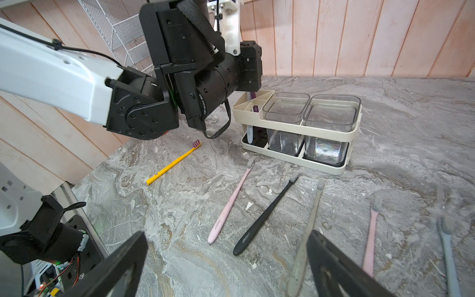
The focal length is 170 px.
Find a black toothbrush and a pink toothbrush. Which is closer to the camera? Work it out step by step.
Black toothbrush: pixel (246, 238), depth ≈ 28.6 cm
Pink toothbrush: pixel (220, 223), depth ≈ 31.9 cm
Depths: 28.6 < 31.9
Closer: black toothbrush
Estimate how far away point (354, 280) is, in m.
0.062
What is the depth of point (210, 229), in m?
0.325
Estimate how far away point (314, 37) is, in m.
0.544
